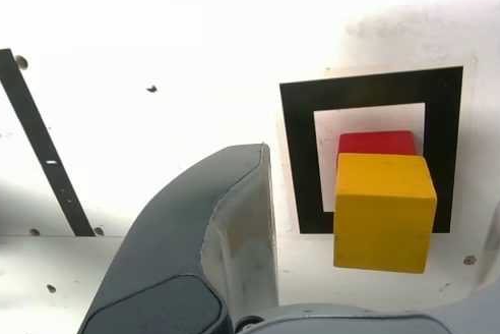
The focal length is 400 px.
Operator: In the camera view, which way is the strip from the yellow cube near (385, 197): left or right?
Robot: Left
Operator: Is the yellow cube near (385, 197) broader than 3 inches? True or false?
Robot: False
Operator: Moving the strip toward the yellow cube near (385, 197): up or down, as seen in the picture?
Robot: Down
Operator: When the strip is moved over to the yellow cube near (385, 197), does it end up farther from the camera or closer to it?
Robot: Closer
